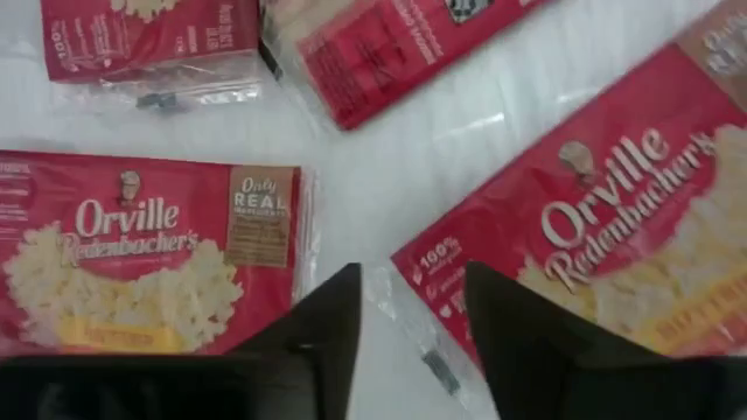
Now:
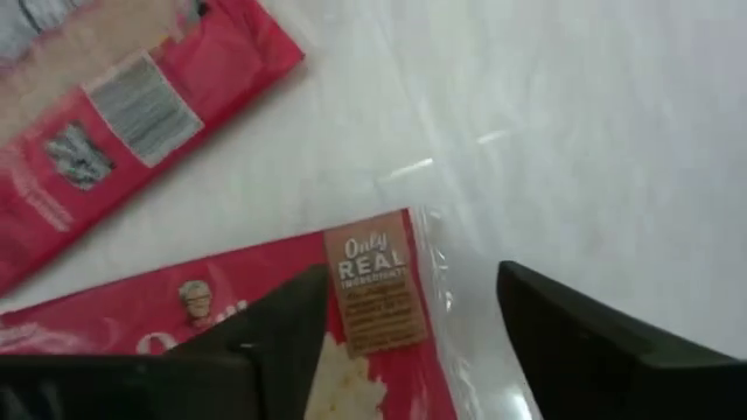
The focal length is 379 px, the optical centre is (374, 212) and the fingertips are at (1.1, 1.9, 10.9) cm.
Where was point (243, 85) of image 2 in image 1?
out of view
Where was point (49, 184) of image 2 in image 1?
[431, 15]
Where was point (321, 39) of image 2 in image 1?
out of view
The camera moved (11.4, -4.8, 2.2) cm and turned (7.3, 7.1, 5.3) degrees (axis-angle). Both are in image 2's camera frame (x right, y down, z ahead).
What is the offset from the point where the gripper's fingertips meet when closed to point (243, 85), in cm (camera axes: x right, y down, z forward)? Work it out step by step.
Same point in image 1: out of view, so can't triangulate
Depth by eye: about 13.6 cm
Right of the camera = (x - centre x) * depth / focal length = (243 - 374) * 13.6 / 379 = -4.7 cm
Down from the camera = (y - centre y) * depth / focal length = (85 - 212) * 13.6 / 379 = -4.6 cm
Offset = (right, down, depth) - fingertips = (-4.7, -4.6, 13.6) - (1.1, 1.9, 10.9) = (-5.8, -6.5, 2.7) cm
Would closing now pinch that exact spot? no
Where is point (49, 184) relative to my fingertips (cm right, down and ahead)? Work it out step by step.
Same point in image 1: (431, 15)
Lens distortion: small
Without the rotation = (431, 15) rotated by (-7.3, -7.1, -5.3) degrees = (367, 72)
Parallax in x = 367 - 49 = 318 px
Pixels from centre = 367 - 374 = -7 px
Depth = (focal length * move right - pixels from centre * move ahead) / parallax = (379 * 11.4 - (-7) * 2.2) / 318 = (4320.6 - (-15.4)) / 318 = 4336 / 318 = 13.6 cm
Right of the camera = (x - centre x) * depth / focal length = (49 - 374) * 13.6 / 379 = -11.7 cm
Down from the camera = (y - centre y) * depth / focal length = (184 - 212) * 13.6 / 379 = -1.0 cm
Offset = (right, down, depth) - fingertips = (-11.7, -1.0, 13.6) - (1.1, 1.9, 10.9) = (-12.8, -2.9, 2.7) cm
Would closing now pinch that exact spot? no
